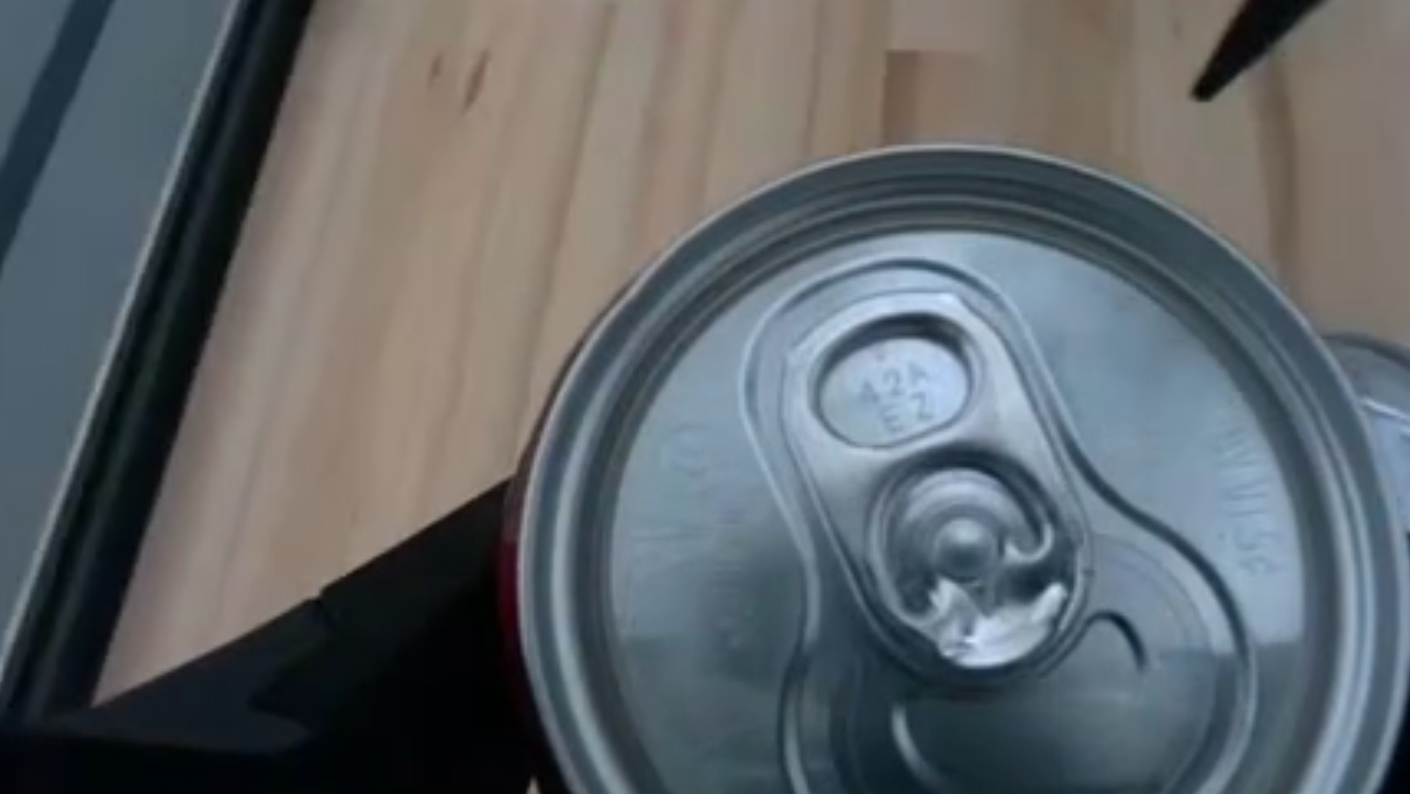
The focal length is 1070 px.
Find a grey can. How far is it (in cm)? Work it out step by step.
Pixel: (966, 624)
Endpoints: (518, 532), (1398, 532)
Span in pixels = 1398 − 518 = 880 px
Actual span ≈ 5.7 cm
Distance = focal length × actual span / span in pixels = 1070 × 5.7 / 880 = 6.9 cm
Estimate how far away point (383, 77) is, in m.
0.44
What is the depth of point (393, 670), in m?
0.07
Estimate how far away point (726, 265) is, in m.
0.07
